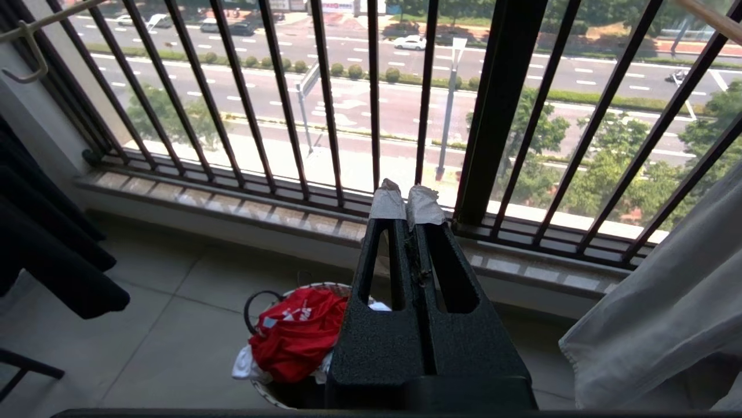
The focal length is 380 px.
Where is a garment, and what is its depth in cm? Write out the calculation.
Pixel: (294, 338)
Endpoints: (268, 371), (324, 289)
Size in pixels = √((324 − 268)² + (371 − 289)²) = 99 px
True size ≈ 24.3 cm
Depth = focal length × true size / size in pixels = 380 × 24.3 / 99 = 93.3 cm
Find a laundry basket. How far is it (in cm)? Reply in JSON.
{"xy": [282, 393], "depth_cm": 91.2}
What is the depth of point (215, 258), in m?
1.537
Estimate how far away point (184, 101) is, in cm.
116.2
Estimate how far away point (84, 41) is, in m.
1.095
